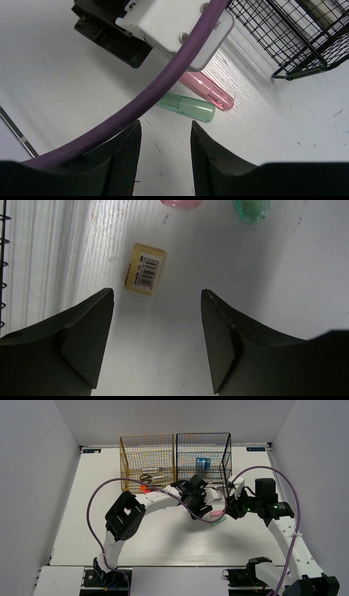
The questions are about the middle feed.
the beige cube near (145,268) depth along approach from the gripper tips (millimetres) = 19
